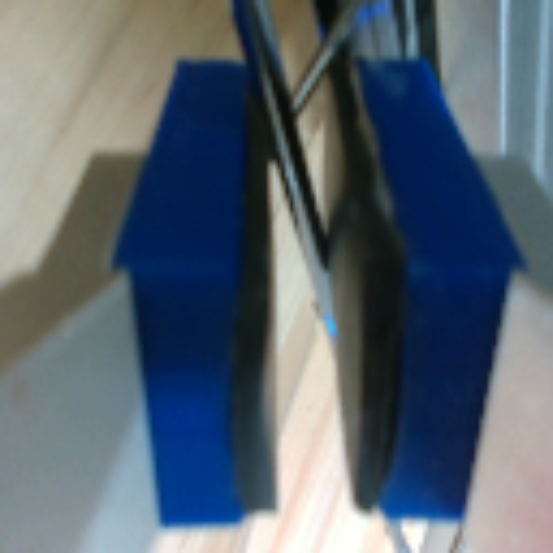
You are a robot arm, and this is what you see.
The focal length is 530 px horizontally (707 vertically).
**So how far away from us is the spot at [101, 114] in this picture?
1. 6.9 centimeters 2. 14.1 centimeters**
2. 14.1 centimeters

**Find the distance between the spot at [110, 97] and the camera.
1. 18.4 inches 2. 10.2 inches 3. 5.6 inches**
3. 5.6 inches

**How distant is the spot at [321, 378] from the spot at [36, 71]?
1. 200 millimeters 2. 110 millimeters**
1. 200 millimeters

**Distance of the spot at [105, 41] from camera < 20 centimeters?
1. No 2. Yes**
2. Yes

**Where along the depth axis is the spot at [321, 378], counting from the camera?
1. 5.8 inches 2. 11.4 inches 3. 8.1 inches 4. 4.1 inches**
2. 11.4 inches

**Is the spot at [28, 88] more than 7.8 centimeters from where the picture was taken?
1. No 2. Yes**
2. Yes

